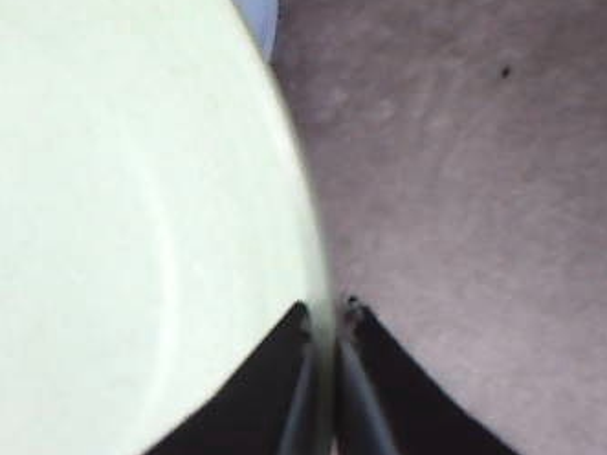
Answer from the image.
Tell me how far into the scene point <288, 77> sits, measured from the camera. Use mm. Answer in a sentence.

Looking through the camera, point <288, 77> is about 381 millimeters away.

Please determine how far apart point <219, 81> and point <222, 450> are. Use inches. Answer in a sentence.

distance from point <219, 81> to point <222, 450> is roughly 3 inches

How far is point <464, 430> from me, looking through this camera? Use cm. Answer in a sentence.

The camera sees point <464, 430> at a depth of 9 centimeters.

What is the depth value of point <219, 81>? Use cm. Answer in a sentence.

In this image, the depth of point <219, 81> is roughly 15 centimeters.

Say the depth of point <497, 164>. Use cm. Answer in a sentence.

In camera coordinates, point <497, 164> has a depth of 34 centimeters.

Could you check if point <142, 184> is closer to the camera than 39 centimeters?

Yep.

